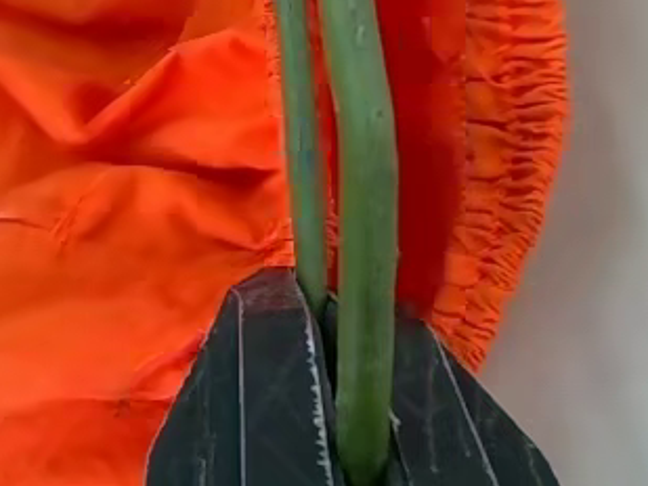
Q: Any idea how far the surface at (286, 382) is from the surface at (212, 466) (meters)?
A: around 0.010 meters
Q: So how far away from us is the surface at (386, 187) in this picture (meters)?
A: around 0.068 meters
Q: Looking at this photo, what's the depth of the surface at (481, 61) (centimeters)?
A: around 9.4 centimeters
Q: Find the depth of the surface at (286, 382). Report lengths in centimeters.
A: around 6.8 centimeters
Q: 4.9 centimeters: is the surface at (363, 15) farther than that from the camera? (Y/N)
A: Y
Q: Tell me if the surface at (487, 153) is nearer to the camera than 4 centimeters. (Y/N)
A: N
